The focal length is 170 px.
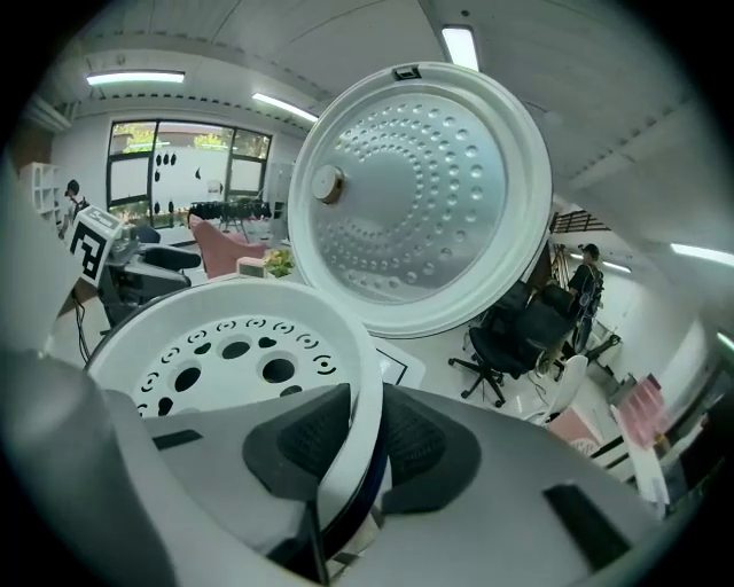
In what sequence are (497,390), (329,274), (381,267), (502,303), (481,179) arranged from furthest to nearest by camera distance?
(502,303)
(497,390)
(329,274)
(381,267)
(481,179)

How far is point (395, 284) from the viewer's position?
0.155m

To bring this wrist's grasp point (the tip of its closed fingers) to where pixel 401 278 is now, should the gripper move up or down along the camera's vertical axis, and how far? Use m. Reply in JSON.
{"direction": "up", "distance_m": 0.072}

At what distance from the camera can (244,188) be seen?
3.207m

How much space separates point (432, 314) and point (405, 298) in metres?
0.032

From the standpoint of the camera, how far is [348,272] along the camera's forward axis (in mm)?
186

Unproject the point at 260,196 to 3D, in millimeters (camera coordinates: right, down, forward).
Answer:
(-2722, -2638, 3632)

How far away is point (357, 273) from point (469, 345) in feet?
7.485

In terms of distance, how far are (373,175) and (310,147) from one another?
10.6cm

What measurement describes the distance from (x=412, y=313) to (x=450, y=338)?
226.7cm

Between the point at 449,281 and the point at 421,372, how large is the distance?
1.287 ft

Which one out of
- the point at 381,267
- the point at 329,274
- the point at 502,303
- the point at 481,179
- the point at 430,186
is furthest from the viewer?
the point at 502,303

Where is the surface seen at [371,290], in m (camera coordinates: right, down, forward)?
(0.003, -0.009, 0.172)

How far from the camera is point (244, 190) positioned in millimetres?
3235

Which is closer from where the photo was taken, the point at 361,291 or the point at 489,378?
the point at 361,291

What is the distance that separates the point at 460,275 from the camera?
0.117 metres

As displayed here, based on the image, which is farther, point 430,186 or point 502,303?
point 502,303

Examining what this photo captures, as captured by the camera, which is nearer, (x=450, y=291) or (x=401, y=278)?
(x=450, y=291)

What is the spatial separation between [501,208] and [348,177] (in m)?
0.144

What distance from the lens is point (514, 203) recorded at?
0.269 feet

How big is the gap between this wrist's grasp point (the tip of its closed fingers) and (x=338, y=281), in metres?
0.118

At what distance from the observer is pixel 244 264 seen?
1.924 ft

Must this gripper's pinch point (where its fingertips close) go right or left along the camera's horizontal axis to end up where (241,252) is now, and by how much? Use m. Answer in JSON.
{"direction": "left", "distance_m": 1.258}

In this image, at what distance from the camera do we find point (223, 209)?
2.134 meters

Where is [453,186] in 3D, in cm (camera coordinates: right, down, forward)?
(6.4, -8.4, 10.7)

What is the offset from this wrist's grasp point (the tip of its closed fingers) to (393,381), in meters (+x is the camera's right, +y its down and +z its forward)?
(0.070, 0.143, 0.288)

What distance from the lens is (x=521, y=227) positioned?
0.079 m
